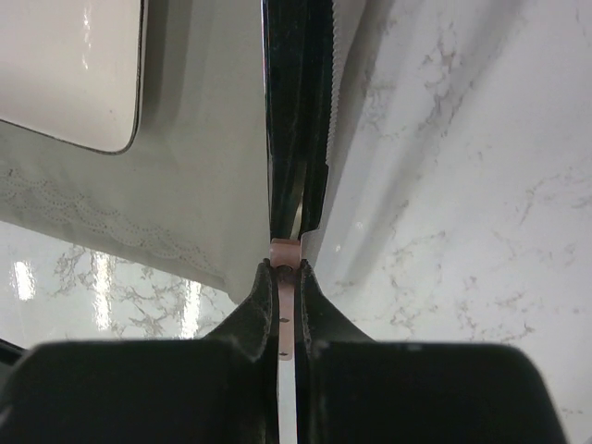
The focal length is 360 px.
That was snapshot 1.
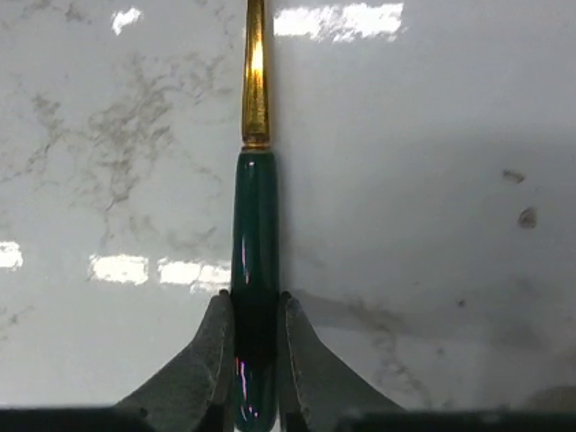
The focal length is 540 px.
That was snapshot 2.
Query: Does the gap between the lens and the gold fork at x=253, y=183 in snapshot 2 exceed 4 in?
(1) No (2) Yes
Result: (2) Yes
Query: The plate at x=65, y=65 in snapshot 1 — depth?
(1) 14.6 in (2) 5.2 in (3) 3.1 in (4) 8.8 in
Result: (4) 8.8 in
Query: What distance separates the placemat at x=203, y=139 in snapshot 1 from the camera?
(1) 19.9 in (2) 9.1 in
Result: (2) 9.1 in
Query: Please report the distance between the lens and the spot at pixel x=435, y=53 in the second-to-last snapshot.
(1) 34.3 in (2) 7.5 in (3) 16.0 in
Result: (2) 7.5 in
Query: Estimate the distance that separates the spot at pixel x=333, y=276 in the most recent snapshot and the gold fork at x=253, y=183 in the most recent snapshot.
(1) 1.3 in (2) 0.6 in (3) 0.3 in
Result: (1) 1.3 in
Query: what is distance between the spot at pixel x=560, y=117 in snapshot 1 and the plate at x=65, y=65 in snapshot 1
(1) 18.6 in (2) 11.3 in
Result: (2) 11.3 in
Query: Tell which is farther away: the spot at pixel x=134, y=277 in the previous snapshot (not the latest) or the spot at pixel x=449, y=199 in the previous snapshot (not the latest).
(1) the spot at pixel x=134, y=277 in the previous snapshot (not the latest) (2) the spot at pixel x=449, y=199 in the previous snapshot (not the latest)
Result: (1) the spot at pixel x=134, y=277 in the previous snapshot (not the latest)
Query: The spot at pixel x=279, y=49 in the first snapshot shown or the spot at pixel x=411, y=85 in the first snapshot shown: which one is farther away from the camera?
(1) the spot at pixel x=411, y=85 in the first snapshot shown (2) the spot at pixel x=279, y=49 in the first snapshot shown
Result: (1) the spot at pixel x=411, y=85 in the first snapshot shown
